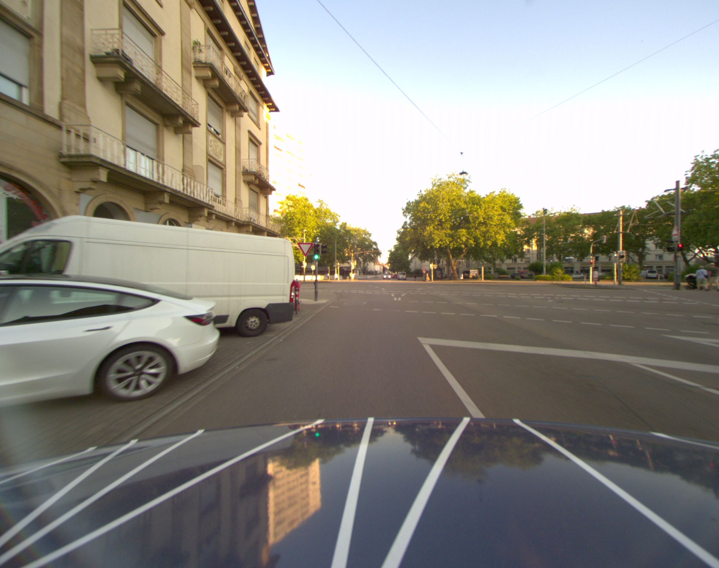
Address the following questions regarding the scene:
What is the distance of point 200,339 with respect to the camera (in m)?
3.92

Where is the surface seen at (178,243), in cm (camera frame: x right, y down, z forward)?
(-354, -80, 572)

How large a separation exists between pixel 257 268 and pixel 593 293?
877 inches

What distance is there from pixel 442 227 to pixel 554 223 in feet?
114

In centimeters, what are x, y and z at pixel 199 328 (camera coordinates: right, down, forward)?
(-217, 60, 398)

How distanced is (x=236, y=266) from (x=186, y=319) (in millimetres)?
2510

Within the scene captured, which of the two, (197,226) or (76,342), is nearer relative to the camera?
(76,342)

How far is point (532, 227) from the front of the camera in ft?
221

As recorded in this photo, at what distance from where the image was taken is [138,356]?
3.42m

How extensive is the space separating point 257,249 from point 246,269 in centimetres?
54

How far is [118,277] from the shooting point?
5.18m

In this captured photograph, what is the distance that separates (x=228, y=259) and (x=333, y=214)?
225 feet

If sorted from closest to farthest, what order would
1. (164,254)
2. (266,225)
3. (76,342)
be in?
(76,342) < (164,254) < (266,225)

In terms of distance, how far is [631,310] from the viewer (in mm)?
11705

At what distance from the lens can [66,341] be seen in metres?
3.15

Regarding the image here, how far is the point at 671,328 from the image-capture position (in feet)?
26.8

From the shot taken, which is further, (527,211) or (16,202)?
(527,211)

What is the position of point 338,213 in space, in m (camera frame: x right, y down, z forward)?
(-5.23, -18.50, 73.41)

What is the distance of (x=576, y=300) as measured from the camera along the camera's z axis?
15211 millimetres

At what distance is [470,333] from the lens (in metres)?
7.51

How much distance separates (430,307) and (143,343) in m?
11.2

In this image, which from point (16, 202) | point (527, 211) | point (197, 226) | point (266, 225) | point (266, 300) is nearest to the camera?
point (266, 300)

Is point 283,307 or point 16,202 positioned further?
point 16,202
